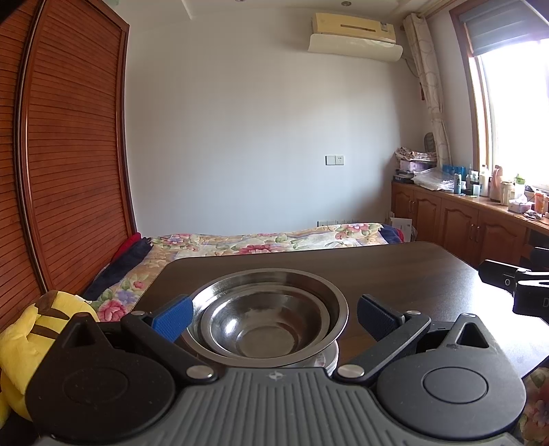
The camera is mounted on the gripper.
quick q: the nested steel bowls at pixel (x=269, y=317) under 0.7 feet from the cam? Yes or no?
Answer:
No.
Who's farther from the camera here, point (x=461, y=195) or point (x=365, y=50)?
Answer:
Point (x=365, y=50).
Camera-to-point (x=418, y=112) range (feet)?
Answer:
Roughly 6.7 feet.
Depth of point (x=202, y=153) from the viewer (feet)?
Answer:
Roughly 6.8 feet.
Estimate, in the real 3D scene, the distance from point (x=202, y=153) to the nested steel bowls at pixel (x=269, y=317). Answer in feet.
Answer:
Roughly 6.8 feet.
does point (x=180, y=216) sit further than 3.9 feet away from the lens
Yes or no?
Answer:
Yes.
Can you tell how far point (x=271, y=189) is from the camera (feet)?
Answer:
Roughly 7.2 feet.
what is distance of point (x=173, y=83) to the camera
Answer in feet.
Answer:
Roughly 6.0 feet.
